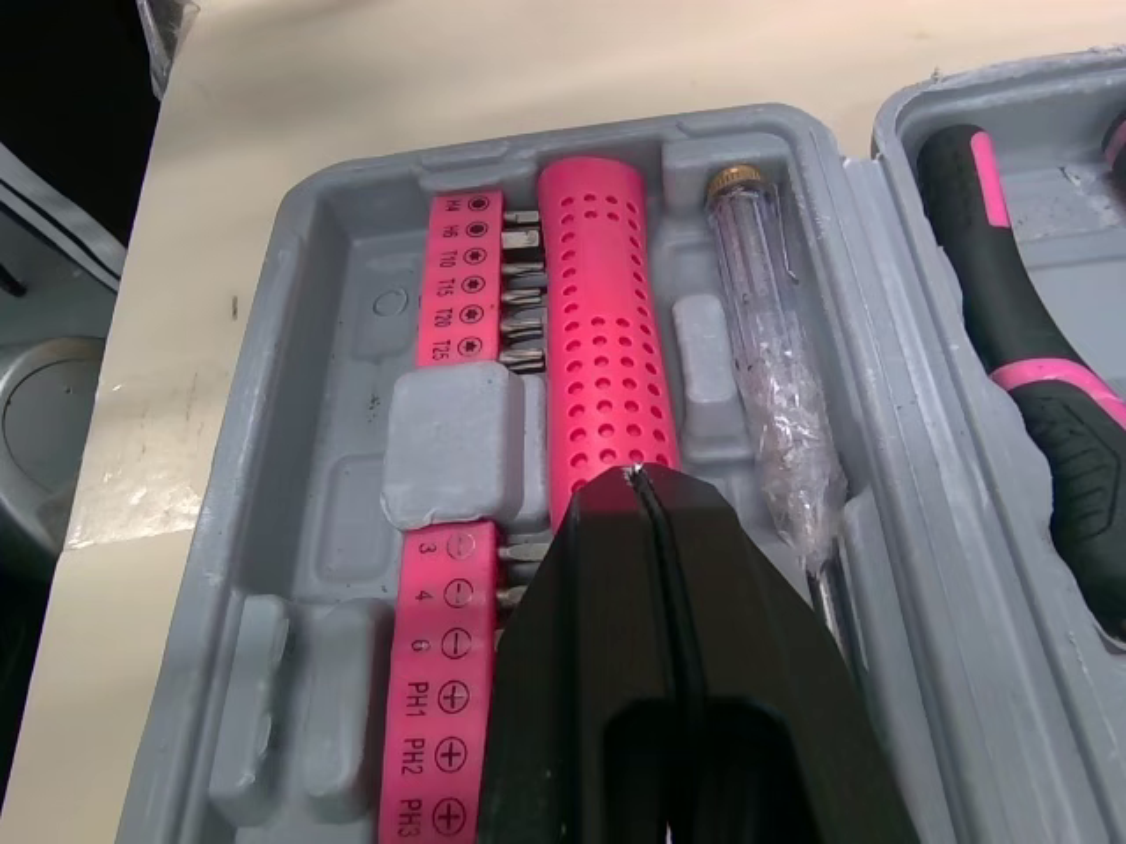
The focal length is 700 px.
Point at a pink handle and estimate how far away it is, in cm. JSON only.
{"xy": [607, 387], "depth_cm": 12.2}
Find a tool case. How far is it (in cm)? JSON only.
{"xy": [991, 676], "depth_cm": 9.4}
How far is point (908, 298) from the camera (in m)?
0.12
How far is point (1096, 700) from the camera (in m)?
0.09
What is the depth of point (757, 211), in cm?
14.1
